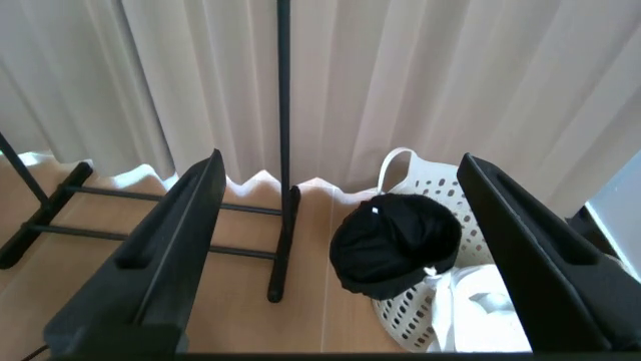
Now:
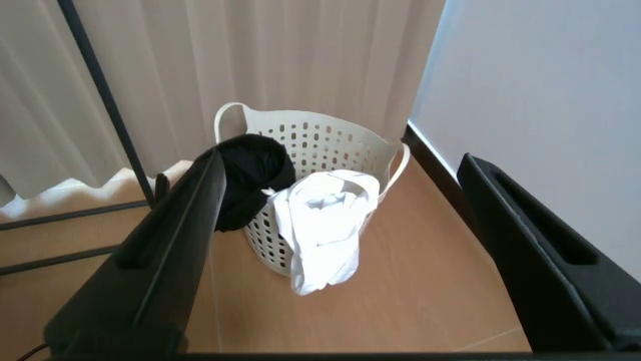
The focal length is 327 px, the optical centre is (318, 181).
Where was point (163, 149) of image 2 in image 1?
[306, 167]
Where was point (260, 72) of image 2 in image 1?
[431, 115]
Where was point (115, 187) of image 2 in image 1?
[252, 186]
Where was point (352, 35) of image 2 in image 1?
[553, 94]
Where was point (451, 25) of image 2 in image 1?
out of view
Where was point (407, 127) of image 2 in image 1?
[582, 208]
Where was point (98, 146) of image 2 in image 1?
[251, 148]
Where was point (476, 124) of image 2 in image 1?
out of view
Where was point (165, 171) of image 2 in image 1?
[300, 184]
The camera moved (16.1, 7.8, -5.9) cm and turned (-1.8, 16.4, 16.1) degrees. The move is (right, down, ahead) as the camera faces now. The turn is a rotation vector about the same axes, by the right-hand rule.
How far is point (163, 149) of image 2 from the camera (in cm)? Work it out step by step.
In image 1: (306, 167)
Lens distortion: small
With the camera's turn undone = (306, 167) rotated by (1.8, -16.4, -16.1) degrees = (205, 173)
Disparity in x = 205 - 163 = 42 px
Pixels from centre = 205 - 318 = -113 px
Depth = (focal length · move right - pixels from centre · move ahead) / disparity = (327 · 16.1 - (-113) · (-5.9)) / 42 = (5264.7 - 666.7) / 42 = 4598 / 42 = 109.5 cm
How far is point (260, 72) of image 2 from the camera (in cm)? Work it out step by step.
In image 1: (431, 115)
Lens distortion: small
With the camera's turn undone = (431, 115) rotated by (1.8, -16.4, -16.1) degrees = (312, 93)
Disparity in x = 312 - 260 = 52 px
Pixels from centre = 312 - 318 = -6 px
Depth = (focal length · move right - pixels from centre · move ahead) / disparity = (327 · 16.1 - (-6) · (-5.9)) / 52 = (5264.7 - 35.4) / 52 = 5229.3 / 52 = 100.6 cm
